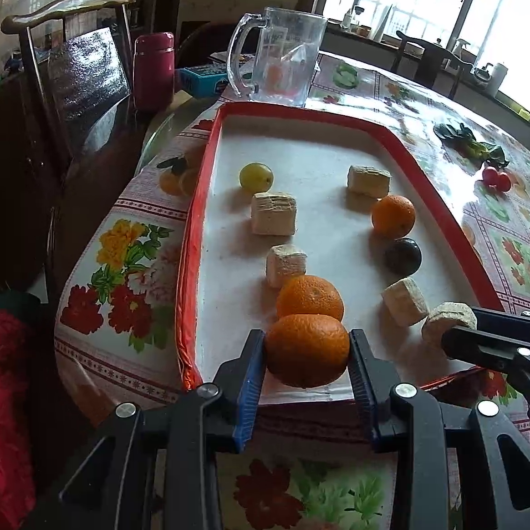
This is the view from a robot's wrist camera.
Input: Panning a tight window horizontally from the round orange fruit at (394, 213) toward the small orange fruit at (305, 347): is that a pan to the right or left?
1) left 2) right
Output: 1
Input: Would the round orange fruit at (394, 213) survive a crop that discards the right half of the image?
1) no 2) yes
Output: 1
Input: Dragging both straight at the camera, does the green grape at (255, 176) reach it before the small orange fruit at (305, 347)?
1) yes 2) no
Output: 2
